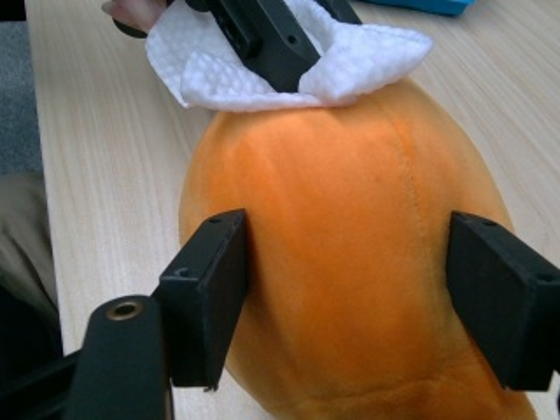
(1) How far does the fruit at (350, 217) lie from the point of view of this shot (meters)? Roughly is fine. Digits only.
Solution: 0.09
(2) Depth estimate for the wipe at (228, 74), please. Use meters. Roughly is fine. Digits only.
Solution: 0.12
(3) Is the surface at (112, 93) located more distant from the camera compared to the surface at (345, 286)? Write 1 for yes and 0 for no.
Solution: 1
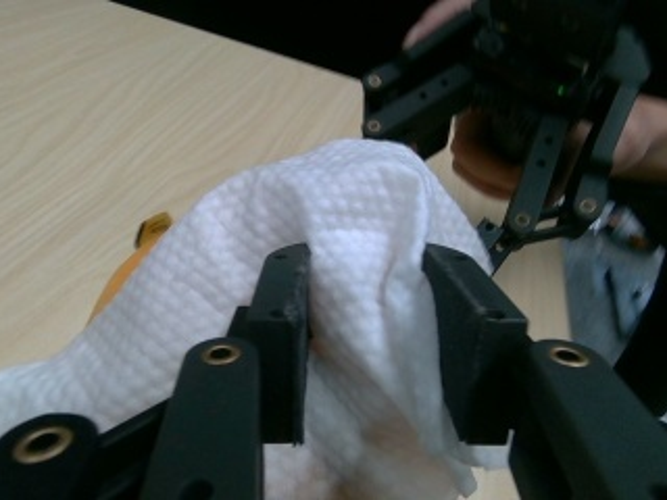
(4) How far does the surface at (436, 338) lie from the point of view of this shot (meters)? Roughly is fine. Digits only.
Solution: 0.09
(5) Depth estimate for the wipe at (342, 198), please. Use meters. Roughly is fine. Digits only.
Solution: 0.10
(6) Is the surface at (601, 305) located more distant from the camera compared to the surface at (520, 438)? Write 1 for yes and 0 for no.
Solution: 1
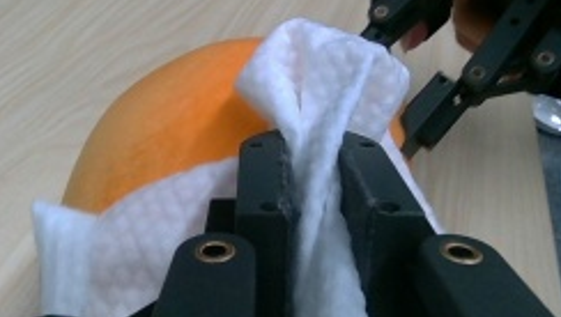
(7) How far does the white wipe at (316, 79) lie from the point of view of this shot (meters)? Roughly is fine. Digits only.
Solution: 0.12
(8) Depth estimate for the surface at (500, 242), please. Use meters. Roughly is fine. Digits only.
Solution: 0.26
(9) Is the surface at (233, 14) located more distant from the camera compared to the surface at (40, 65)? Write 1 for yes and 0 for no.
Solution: 1
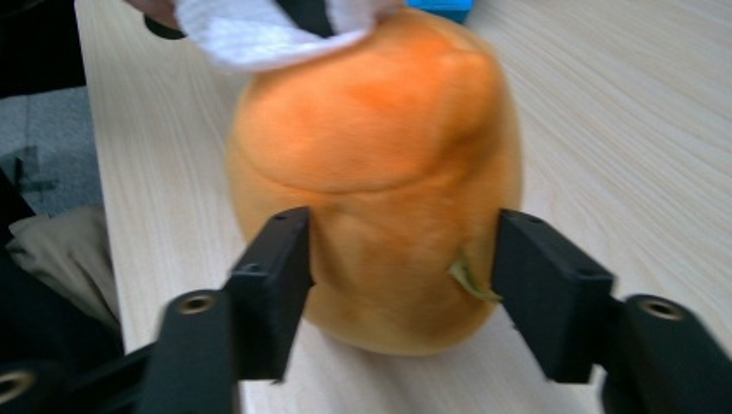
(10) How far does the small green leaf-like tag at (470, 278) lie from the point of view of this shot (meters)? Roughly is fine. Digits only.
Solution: 0.10
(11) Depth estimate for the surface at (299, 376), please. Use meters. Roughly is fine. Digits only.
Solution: 0.18
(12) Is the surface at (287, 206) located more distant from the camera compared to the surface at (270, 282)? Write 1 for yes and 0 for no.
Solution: 1
